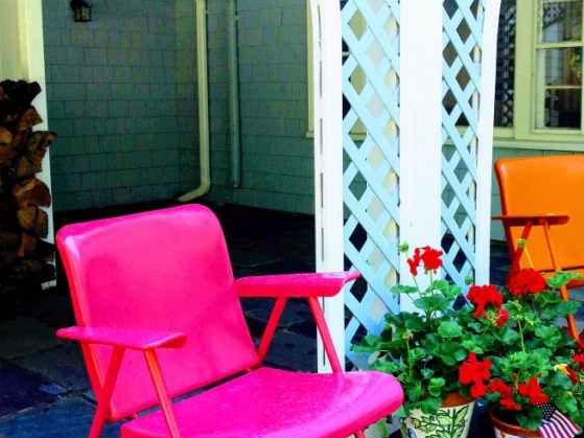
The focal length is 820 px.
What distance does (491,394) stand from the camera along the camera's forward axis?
2316mm

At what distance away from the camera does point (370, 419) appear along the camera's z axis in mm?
1888

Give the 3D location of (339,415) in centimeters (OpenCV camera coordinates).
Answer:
(10, 44, 182)

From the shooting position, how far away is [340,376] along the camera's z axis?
2.11 m

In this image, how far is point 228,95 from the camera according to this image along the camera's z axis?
7.67 m

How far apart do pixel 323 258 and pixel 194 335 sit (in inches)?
22.0

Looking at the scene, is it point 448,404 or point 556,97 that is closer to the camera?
point 448,404

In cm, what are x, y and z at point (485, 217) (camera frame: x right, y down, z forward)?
(71, 0, 298)

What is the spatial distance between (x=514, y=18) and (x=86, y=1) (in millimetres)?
3864

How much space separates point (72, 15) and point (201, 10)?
117cm

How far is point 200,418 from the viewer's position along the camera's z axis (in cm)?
195

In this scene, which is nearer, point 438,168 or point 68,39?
point 438,168

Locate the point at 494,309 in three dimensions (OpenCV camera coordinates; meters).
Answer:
(0.63, 0.28, 2.52)

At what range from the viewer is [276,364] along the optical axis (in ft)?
11.4

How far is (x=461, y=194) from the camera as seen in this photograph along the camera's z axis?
2.92 m

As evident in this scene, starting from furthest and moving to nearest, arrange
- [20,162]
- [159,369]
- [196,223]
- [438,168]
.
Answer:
[20,162] > [438,168] > [196,223] > [159,369]

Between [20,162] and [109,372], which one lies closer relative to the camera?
[109,372]

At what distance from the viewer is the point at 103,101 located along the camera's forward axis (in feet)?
24.8

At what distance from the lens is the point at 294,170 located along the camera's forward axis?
7211 millimetres

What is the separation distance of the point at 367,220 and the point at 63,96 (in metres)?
5.29

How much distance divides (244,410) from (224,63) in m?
6.02

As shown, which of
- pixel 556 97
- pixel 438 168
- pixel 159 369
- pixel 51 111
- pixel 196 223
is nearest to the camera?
pixel 159 369

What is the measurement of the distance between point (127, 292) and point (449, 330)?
0.94 meters
